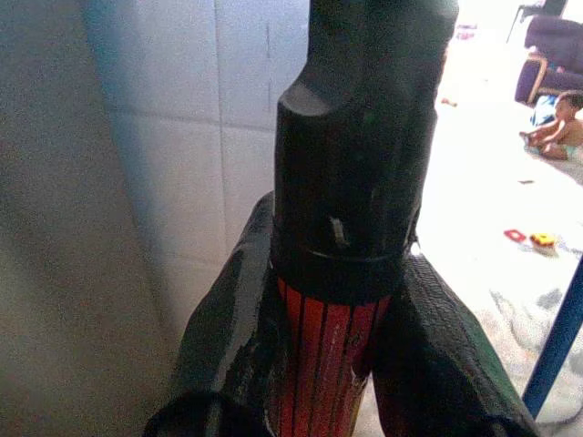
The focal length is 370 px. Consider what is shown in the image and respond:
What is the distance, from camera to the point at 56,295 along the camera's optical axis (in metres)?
0.348

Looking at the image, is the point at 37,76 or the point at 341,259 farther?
the point at 37,76

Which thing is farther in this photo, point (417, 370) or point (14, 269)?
point (14, 269)

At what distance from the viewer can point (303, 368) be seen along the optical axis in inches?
2.81

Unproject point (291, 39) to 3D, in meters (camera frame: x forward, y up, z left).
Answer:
(0.391, 0.187, 0.003)

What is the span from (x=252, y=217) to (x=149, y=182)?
19.48 inches

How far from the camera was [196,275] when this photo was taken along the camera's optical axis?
2.026ft

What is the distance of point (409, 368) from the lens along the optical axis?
60 millimetres

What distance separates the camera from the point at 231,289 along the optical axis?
0.063m

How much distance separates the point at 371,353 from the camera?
0.071m

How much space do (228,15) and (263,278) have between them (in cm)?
40.3

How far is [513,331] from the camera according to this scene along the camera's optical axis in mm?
1148

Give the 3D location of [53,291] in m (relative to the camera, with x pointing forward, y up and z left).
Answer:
(0.341, -0.070, 0.223)

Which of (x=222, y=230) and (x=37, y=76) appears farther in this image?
(x=222, y=230)

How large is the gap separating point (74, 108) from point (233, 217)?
0.809ft

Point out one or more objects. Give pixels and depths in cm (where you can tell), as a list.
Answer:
- red handle (323, 360): 6.9 cm
- person (556, 132)

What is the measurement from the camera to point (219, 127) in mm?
463

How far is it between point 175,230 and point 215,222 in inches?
2.93
